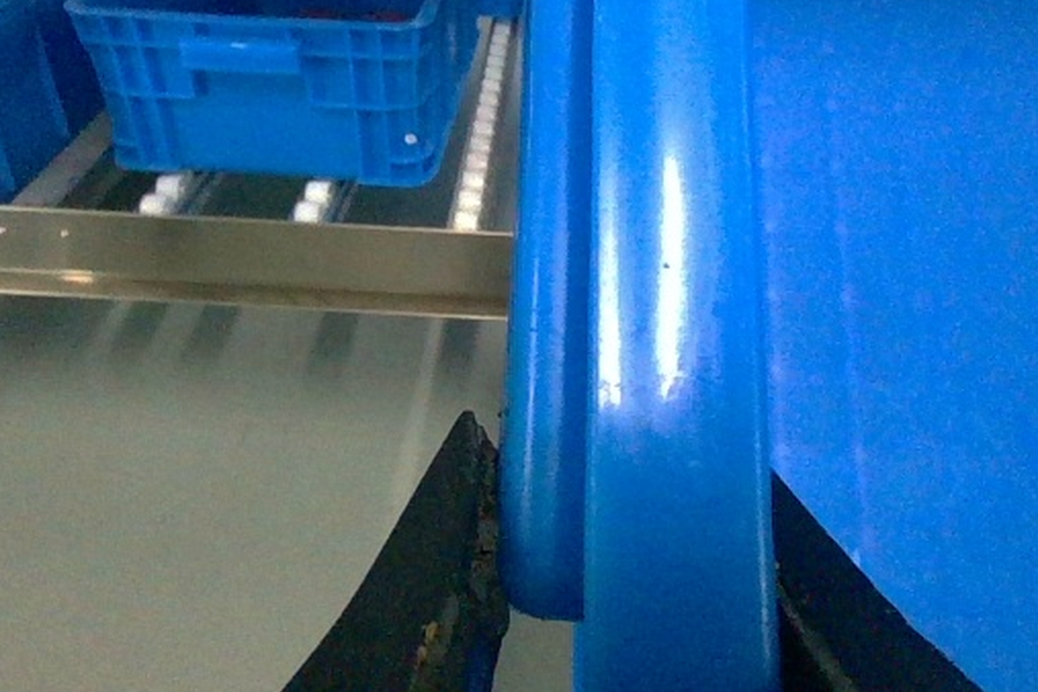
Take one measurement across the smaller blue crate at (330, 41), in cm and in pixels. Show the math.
True span ~ 42.9 cm
Edges: (79, 33), (474, 47)
Apparent span = sqrt((474 - 79)**2 + (47 - 33)**2) = 395 px
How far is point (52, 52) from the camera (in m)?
0.80
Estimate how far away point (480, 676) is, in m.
0.07
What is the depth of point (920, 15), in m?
0.28
